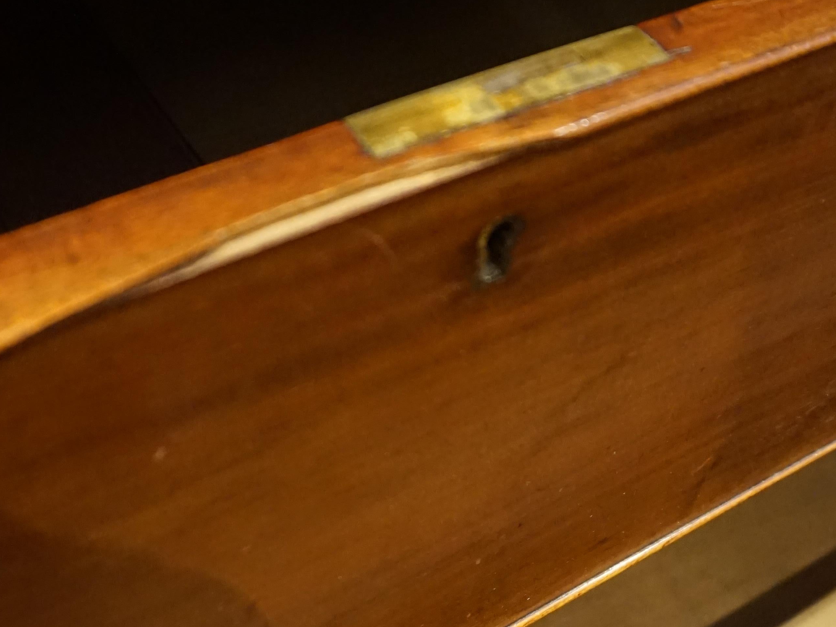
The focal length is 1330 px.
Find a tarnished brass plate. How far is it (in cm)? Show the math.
Position in the image: (505, 90)
Edges: (356, 136), (658, 43)
Size in the image = √((658 - 356)² + (136 - 43)²) = 316 px
Real size ≈ 6.2 cm
Distance from the camera = focal length × real size / size in the image = 1330 × 6.2 / 316 = 26.1 cm
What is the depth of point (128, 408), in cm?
24.0
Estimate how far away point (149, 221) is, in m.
0.230
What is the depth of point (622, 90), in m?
0.262
